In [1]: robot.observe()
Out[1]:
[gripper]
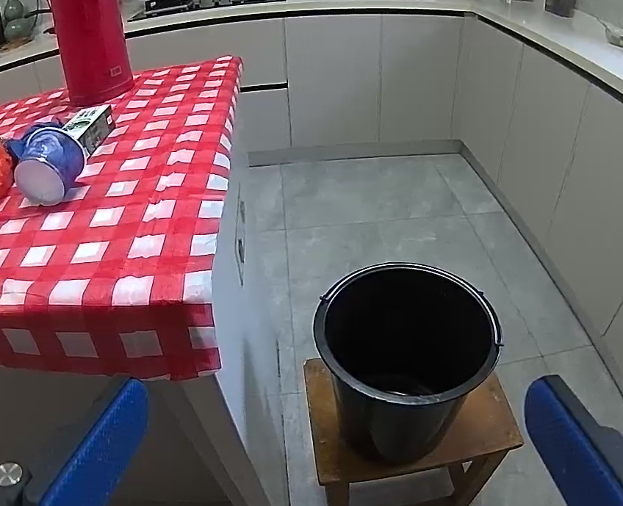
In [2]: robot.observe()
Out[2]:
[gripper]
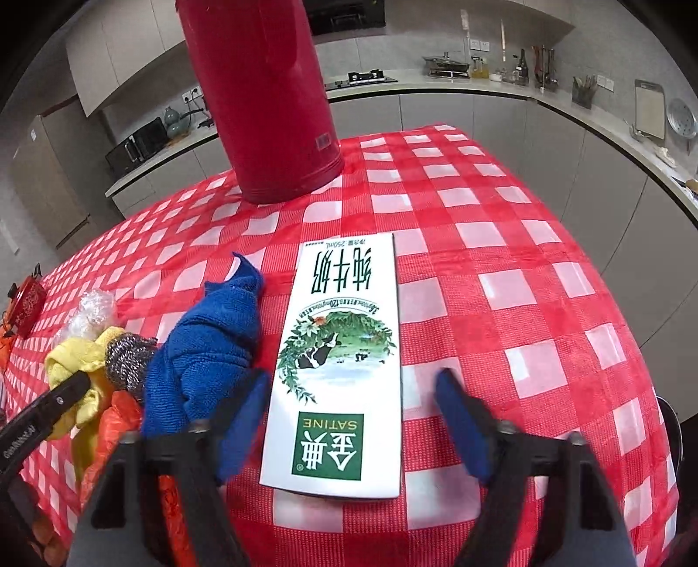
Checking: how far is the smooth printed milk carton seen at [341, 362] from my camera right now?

about 106 mm

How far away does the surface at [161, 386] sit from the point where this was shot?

about 110 mm

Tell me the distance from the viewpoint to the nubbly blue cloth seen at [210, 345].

about 122 mm

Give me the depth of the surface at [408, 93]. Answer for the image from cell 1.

about 2073 mm

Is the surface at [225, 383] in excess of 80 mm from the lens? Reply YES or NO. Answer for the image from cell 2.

YES

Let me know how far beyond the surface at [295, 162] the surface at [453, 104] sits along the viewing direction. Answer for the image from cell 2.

about 884 mm

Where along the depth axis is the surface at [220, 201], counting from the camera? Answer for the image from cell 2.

about 305 mm

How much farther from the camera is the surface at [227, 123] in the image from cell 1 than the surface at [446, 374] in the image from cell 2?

513 mm

